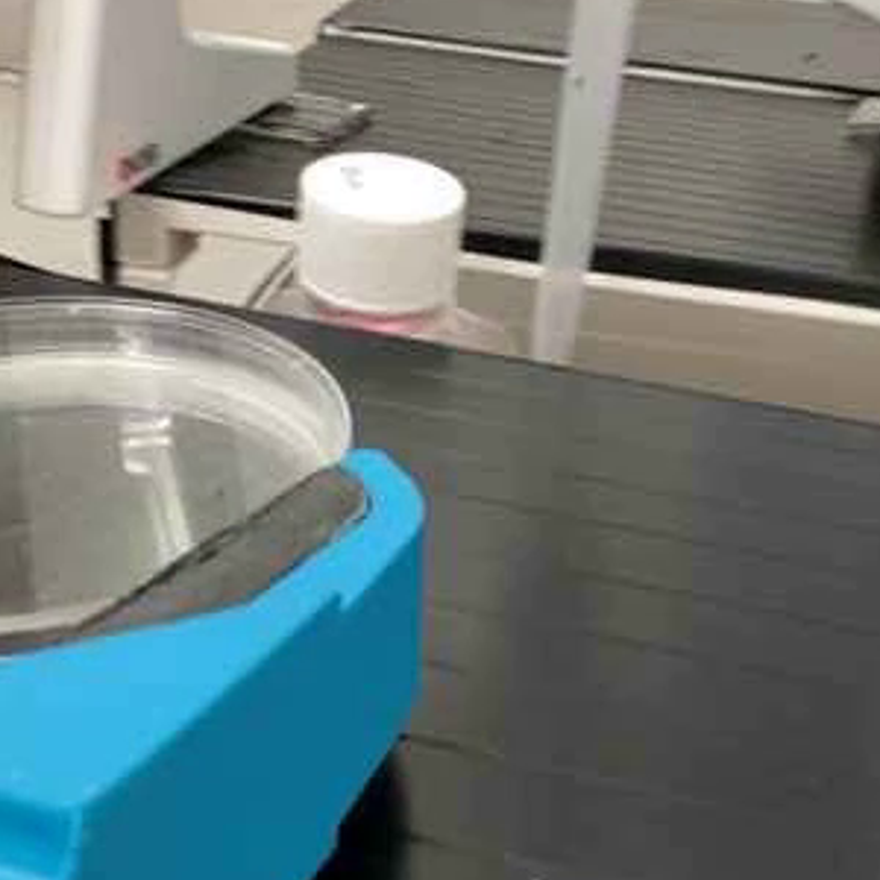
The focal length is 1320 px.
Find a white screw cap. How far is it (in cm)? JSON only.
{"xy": [379, 233], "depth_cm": 30.3}
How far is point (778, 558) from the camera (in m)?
0.239
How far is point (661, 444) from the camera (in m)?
0.274
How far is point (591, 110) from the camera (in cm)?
33.1
